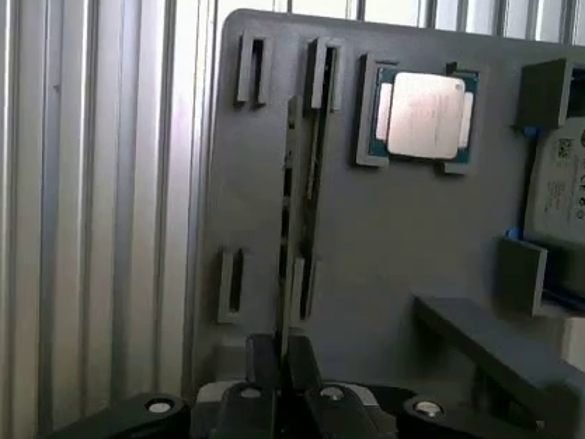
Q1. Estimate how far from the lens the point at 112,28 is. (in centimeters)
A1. 27.6

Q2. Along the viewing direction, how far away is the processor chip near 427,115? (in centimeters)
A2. 28.7

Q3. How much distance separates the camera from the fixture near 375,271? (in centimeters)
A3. 30.9

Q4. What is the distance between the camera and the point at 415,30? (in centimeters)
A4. 29.5

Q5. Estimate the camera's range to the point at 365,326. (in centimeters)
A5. 31.2

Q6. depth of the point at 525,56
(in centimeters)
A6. 30.7

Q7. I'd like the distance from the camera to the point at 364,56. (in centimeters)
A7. 28.7

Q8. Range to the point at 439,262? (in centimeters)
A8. 31.4

